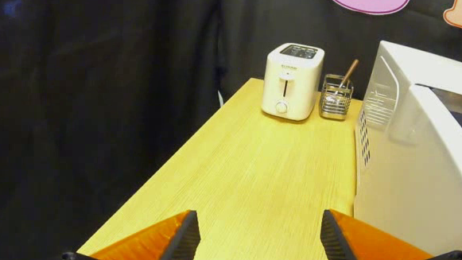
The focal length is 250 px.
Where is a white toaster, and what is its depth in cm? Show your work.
Pixel: (292, 81)
Opposite edges: (264, 77), (317, 86)
Size in pixels = sqrt((317 - 264)**2 + (86 - 77)**2) = 54 px
Real size ~ 12.3 cm
Distance = focal length * real size / size in pixels = 250 * 12.3 / 54 = 56.9 cm
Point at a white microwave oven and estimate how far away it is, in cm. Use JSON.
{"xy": [430, 147], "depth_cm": 18.4}
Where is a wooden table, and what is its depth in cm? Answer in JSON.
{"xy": [248, 195], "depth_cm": 37.5}
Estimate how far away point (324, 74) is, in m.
0.791
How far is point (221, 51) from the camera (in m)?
0.827
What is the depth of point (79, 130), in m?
0.404
